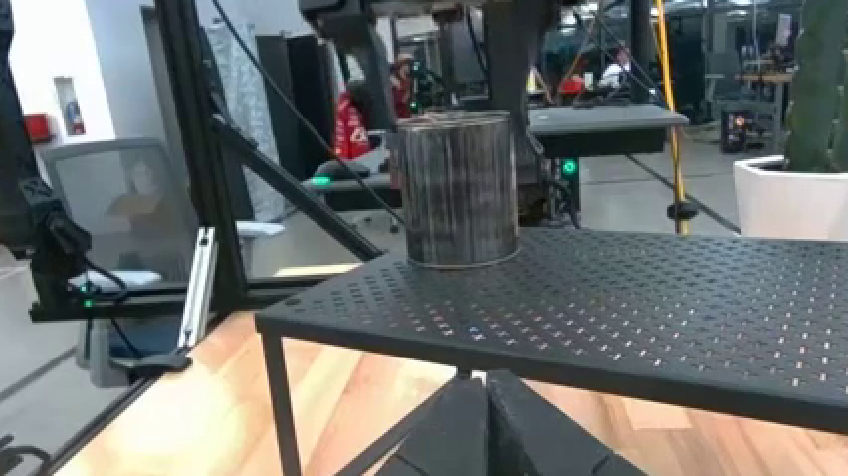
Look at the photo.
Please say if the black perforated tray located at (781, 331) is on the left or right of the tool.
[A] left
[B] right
[B] right
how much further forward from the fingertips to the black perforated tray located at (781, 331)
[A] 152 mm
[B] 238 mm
[A] 152 mm
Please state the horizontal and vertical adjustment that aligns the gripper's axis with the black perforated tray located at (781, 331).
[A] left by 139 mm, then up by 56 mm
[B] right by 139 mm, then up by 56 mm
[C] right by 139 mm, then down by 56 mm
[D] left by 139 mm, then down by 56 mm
[C] right by 139 mm, then down by 56 mm
